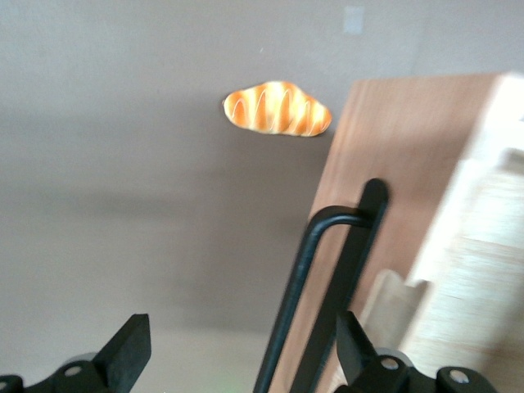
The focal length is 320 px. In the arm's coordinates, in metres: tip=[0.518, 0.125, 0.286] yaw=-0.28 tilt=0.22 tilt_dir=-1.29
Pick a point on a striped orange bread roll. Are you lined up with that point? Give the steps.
Striped orange bread roll: pixel (270, 106)
Where the gripper would land: (229, 168)
Offset right in the picture: about 0.052 m
Offset up in the picture: about 0.080 m
Picture right, in the arm's axes = (cos(yaw), sin(yaw)) = (cos(-0.28), sin(-0.28)) = (0.961, -0.276)
Picture up, in the arm's axes = (-sin(yaw), cos(yaw)) = (0.276, 0.961)
Move = offset right * picture right + offset up * picture up = 0.052 * (0.961, -0.276) + 0.080 * (0.276, 0.961) = (0.072, 0.063) m
Goal = tip + move = (0.518, 0.125) + (0.072, 0.063) = (0.590, 0.188) m
Length of the move = sqrt(0.072^2 + 0.063^2) = 0.096 m
Lined up (within 0.02 m)? 0.096 >= 0.02, so no
